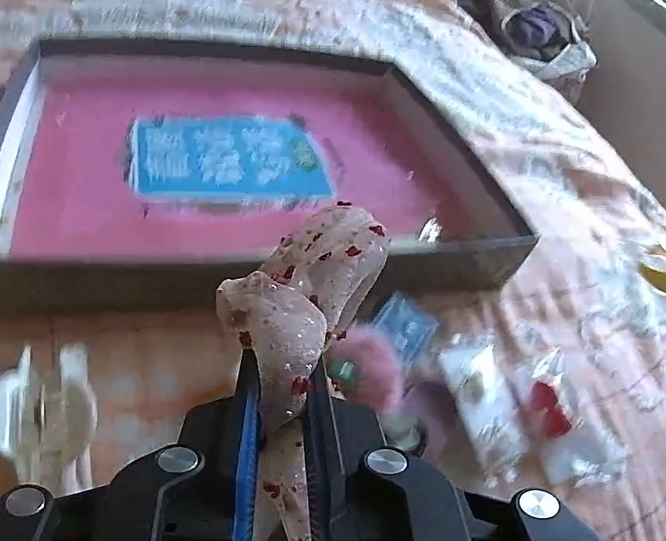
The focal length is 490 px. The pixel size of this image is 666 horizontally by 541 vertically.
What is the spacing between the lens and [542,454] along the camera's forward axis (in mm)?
233

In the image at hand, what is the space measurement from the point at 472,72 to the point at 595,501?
1.636 ft

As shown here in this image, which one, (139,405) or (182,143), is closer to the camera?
(139,405)

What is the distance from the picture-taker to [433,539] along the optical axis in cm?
6.3

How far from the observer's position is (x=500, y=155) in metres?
0.412

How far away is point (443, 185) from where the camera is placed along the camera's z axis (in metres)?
0.347

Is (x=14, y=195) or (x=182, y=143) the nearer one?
(x=14, y=195)

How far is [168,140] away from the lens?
0.293 m

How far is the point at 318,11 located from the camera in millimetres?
555

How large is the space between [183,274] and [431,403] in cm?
12.2

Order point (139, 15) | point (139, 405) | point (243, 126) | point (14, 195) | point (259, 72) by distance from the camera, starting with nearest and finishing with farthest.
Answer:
point (139, 405) < point (14, 195) < point (243, 126) < point (259, 72) < point (139, 15)

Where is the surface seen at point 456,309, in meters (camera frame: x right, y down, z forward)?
(0.072, 0.023, 0.278)

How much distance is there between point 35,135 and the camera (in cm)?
26.4

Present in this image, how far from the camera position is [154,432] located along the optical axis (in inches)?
7.01

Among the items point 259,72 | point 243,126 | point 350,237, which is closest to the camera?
point 350,237

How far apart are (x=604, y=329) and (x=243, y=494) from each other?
0.322 m

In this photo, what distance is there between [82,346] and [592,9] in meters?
2.006

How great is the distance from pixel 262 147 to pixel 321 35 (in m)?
0.257

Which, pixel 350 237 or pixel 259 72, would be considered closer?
pixel 350 237

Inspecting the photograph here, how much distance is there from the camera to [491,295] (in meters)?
0.293

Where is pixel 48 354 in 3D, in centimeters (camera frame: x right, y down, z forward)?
(-11.9, 3.7, 18.0)

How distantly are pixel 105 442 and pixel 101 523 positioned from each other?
0.124 meters

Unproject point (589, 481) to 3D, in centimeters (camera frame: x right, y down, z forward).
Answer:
(14.5, 11.7, 22.9)
